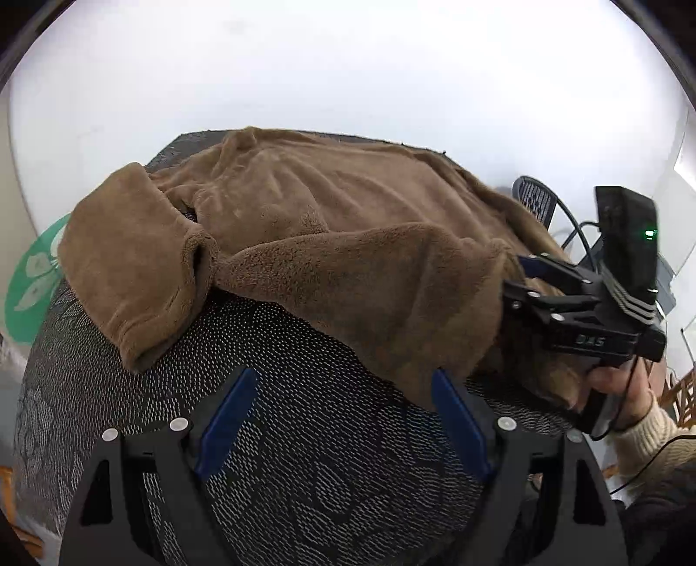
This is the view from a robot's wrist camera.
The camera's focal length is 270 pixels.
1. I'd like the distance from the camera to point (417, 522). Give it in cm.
10.6 cm
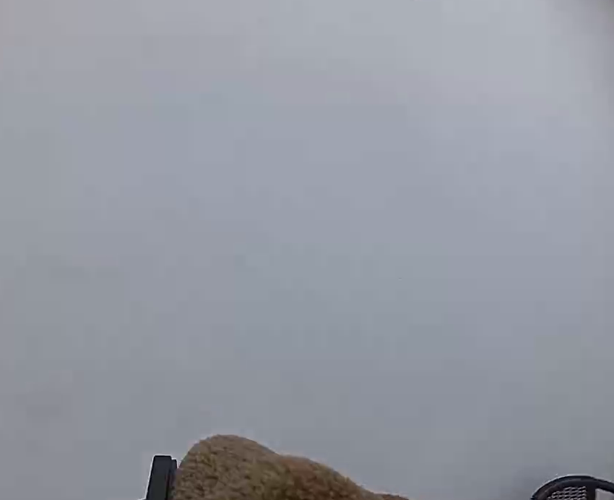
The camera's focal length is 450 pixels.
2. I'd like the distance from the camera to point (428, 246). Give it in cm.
83.6 cm
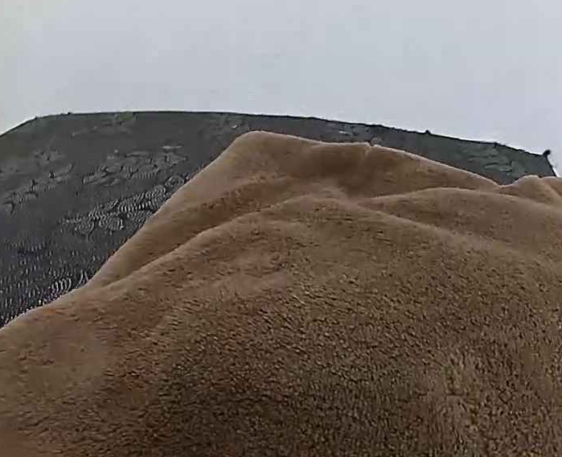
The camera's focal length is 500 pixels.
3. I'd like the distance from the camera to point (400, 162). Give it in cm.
20.9 cm
